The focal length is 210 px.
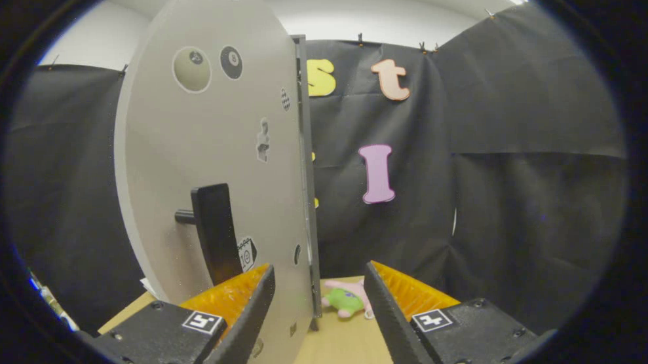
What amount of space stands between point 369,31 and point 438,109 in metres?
0.657

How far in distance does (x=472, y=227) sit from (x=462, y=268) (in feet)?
0.884

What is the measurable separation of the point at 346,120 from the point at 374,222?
1.921ft

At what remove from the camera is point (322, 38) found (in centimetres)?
94.0

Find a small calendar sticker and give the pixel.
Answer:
(246, 254)

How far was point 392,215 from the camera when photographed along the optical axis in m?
1.036

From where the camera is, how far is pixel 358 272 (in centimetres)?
107.7

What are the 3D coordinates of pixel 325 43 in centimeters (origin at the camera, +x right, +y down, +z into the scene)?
(1.9, -86.1, 93.0)

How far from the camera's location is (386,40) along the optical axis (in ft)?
3.114

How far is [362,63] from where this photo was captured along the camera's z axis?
3.122 ft

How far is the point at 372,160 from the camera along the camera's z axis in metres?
0.997

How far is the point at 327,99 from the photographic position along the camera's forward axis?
0.969 m

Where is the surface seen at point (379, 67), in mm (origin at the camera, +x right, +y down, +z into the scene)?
(300, -695, 953)

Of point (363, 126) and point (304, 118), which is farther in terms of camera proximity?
point (363, 126)

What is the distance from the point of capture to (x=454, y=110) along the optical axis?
36.24 inches

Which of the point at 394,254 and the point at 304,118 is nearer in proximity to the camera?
the point at 304,118

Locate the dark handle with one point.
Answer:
(215,232)

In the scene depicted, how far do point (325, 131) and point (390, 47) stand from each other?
2.339ft

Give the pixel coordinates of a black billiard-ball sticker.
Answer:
(231, 63)

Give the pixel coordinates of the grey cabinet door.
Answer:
[202,154]

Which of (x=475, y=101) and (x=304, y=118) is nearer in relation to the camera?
(x=304, y=118)
